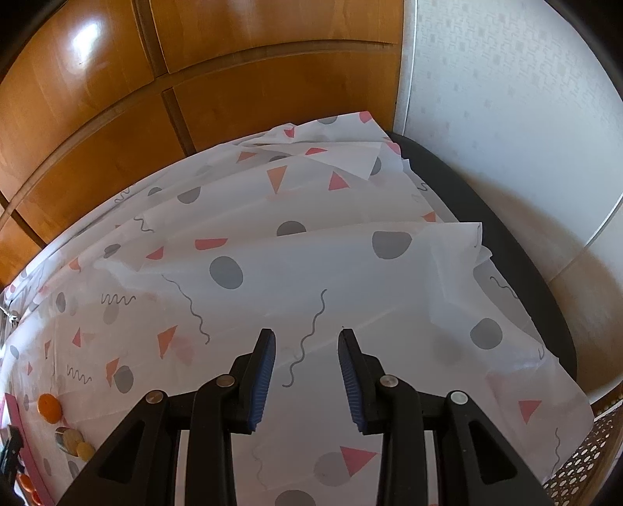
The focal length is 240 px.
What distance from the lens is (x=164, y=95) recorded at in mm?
217

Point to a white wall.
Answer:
(506,116)

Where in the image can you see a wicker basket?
(583, 466)

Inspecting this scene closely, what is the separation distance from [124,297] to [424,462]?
302mm

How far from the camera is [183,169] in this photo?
30.6 cm

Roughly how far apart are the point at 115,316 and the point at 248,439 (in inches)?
7.93

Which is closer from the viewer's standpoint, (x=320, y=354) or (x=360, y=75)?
(x=320, y=354)

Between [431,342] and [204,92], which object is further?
[204,92]

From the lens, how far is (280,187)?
0.860 ft

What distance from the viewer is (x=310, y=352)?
17.9 cm

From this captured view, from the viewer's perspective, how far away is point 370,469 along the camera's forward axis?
0.129 m

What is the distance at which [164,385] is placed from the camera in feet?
0.556

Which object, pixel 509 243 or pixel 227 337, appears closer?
pixel 227 337

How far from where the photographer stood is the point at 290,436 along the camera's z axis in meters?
0.148

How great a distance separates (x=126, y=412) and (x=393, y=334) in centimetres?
26.1

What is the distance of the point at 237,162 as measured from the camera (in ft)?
0.993

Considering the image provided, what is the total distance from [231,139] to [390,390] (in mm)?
380

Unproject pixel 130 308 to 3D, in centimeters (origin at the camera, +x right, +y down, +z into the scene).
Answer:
(-19.6, 4.1, 21.3)

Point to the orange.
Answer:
[49,408]

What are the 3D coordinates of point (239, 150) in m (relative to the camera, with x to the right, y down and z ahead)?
(-0.097, -0.176, 0.308)
